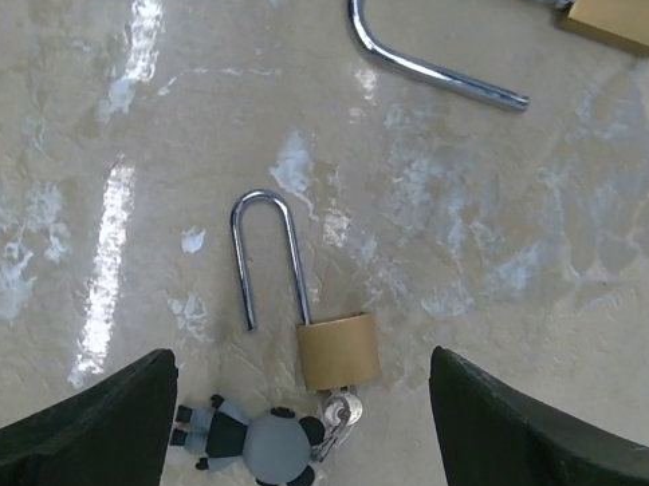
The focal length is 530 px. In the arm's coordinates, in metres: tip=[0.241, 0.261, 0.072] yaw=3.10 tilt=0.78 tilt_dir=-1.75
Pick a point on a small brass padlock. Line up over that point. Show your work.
Small brass padlock: pixel (337, 354)
Going straight down, the gripper lands at: (284, 325)
Error right in the picture ≈ 0.019 m
Error up in the picture ≈ -0.009 m
Picture right, in the arm's axes = (cos(yaw), sin(yaw)) = (cos(3.10), sin(3.10)) = (-0.999, 0.042)
Picture up, in the arm's axes = (-sin(yaw), cos(yaw)) = (-0.042, -0.999)
Move = error right · picture right + error up · picture up = 0.019 · (-0.999, 0.042) + (-0.009) · (-0.042, -0.999) = (-0.019, 0.010) m
Target = tip + move = (0.241, 0.261) + (-0.019, 0.010) = (0.222, 0.271) m
Length of the move = √((-0.019)² + 0.010²) = 0.021 m
Lined up to begin with (within 0.02 m)? 0.021 ≥ 0.02, so no
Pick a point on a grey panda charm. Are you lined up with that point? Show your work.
Grey panda charm: pixel (263, 443)
Going straight down, the gripper lands at: (284, 325)
Error right in the picture ≈ -0.009 m
Error up in the picture ≈ -0.041 m
Picture right, in the arm's axes = (cos(yaw), sin(yaw)) = (cos(3.10), sin(3.10)) = (-0.999, 0.042)
Picture up, in the arm's axes = (-sin(yaw), cos(yaw)) = (-0.042, -0.999)
Move = error right · picture right + error up · picture up = -0.009 · (-0.999, 0.042) + (-0.041) · (-0.042, -0.999) = (0.011, 0.041) m
Target = tip + move = (0.241, 0.261) + (0.011, 0.041) = (0.252, 0.302) m
Length of the move = √(0.011² + 0.041²) = 0.042 m
Lined up (within 0.02 m)? 0.042 ≥ 0.02, so no
